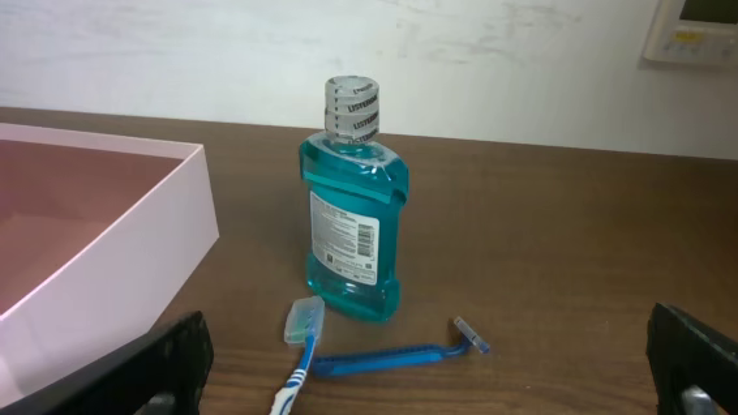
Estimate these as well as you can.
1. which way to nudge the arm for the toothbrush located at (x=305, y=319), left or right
Left, that's it.
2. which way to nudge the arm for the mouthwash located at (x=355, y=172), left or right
Left, that's it.
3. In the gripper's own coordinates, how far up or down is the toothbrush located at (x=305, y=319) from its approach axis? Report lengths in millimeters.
It's 145mm down.
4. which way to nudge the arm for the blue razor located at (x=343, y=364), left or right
Left, that's it.
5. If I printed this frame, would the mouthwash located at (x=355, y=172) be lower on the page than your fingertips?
No.
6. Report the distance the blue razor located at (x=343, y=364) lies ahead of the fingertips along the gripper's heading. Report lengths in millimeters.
Roughly 125mm ahead of the tips.
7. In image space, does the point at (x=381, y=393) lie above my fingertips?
No.
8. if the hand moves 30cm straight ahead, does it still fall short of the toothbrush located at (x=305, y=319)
no
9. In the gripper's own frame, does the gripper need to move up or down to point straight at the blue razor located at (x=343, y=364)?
You'd move down.
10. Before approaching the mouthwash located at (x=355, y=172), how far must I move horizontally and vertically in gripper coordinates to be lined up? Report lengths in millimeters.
Move the gripper 36mm left and 31mm down.
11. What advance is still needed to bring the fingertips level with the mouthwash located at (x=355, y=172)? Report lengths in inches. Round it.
Roughly 6in ahead of the tips.
